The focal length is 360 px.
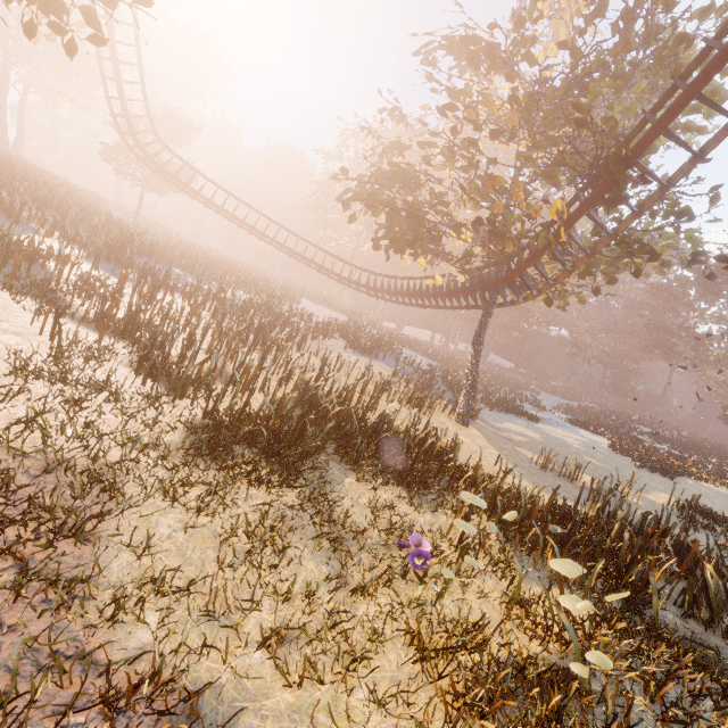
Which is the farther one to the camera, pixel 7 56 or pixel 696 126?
pixel 7 56

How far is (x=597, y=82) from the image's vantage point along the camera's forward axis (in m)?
11.4

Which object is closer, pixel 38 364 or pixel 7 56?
pixel 38 364

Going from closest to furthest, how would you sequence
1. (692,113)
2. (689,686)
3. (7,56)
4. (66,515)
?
(66,515)
(689,686)
(692,113)
(7,56)

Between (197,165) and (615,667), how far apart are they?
249 feet

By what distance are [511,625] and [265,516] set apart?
4.29 m

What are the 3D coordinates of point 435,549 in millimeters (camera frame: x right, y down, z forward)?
(1476, 3860, 7555)

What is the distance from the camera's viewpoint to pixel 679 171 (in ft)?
34.3

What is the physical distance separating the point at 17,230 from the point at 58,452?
14.2 meters

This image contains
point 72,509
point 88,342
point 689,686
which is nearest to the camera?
point 72,509

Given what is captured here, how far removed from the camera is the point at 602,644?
17.8ft

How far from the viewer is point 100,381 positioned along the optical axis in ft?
23.8

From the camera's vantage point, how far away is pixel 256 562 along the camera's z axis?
5105 millimetres

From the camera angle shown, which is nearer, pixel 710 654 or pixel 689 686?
pixel 689 686

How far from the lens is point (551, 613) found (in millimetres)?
6242

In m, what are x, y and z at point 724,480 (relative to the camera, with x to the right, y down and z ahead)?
(22.16, 7.18, 22.41)

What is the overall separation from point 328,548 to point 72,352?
7.21 metres

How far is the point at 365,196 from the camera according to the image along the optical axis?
1783 centimetres

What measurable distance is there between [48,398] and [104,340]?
3.60 metres

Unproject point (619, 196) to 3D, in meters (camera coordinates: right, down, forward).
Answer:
(7.97, -5.24, 11.37)

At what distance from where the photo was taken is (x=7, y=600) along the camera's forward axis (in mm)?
3352

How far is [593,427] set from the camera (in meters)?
32.8

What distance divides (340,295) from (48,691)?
50.2 metres
